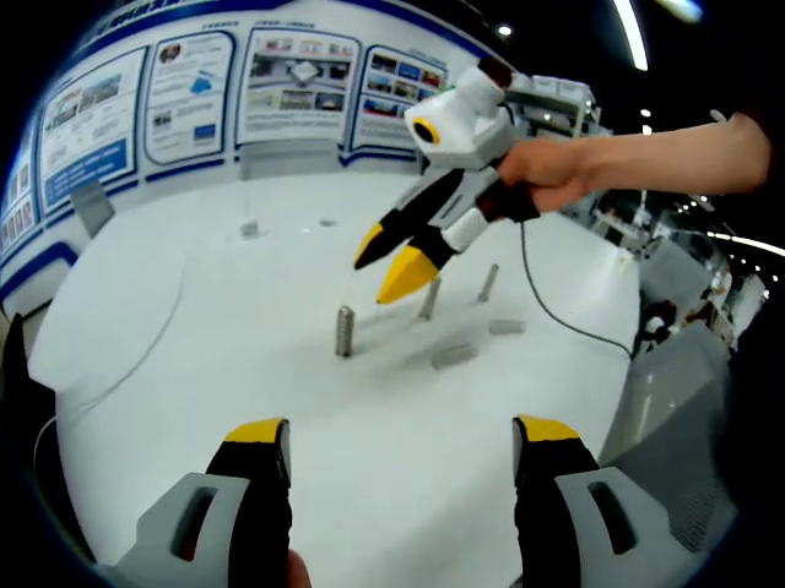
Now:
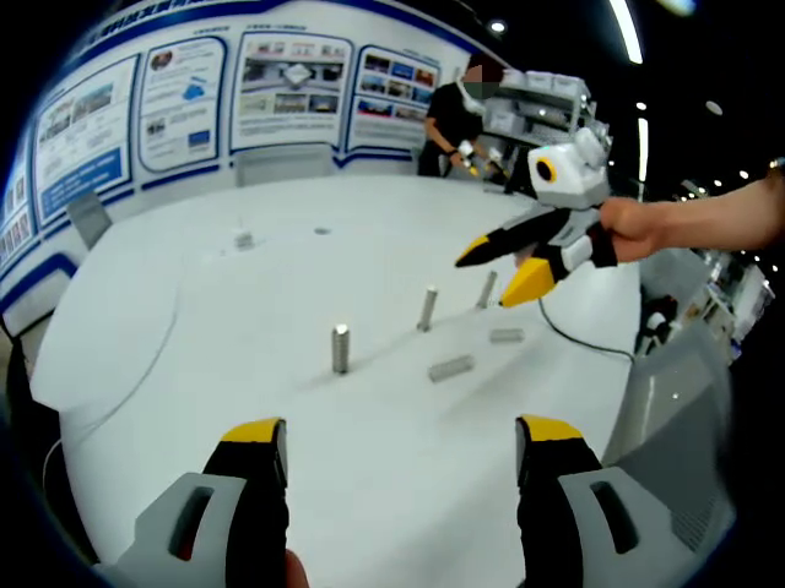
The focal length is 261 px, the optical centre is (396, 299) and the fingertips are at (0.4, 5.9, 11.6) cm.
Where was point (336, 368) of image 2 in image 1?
[339, 351]
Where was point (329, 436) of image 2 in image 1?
[331, 420]
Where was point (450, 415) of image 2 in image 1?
[452, 405]
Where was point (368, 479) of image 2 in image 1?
[370, 465]
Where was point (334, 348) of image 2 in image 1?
[338, 331]
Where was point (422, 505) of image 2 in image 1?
[423, 494]
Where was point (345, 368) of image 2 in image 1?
[348, 351]
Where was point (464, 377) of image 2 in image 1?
[466, 366]
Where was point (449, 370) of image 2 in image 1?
[451, 358]
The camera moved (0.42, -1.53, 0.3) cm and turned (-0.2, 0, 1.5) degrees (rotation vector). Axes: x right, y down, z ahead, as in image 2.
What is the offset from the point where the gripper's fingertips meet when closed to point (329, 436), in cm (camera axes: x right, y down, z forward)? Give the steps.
Match in image 1: (331, 420)
Lens distortion: too large to triangulate
Estimated depth ~ 19.2 cm
Right of the camera ~ -5.7 cm
Down from the camera ~ 11.5 cm
From the fingertips = (right, down, depth) - fingertips = (-5.7, 11.5, 19.2) - (0.4, 5.9, 11.6) = (-6.1, 5.6, 7.6) cm
Between the fingers? no
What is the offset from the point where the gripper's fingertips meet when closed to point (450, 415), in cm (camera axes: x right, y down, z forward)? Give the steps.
Match in image 1: (452, 405)
Lens distortion: too large to triangulate
Estimated depth ~ 22.5 cm
Right of the camera ~ 5.1 cm
Down from the camera ~ 11.0 cm
From the fingertips = (right, down, depth) - fingertips = (5.1, 11.0, 22.5) - (0.4, 5.9, 11.6) = (4.7, 5.1, 10.9) cm
Between the fingers? no
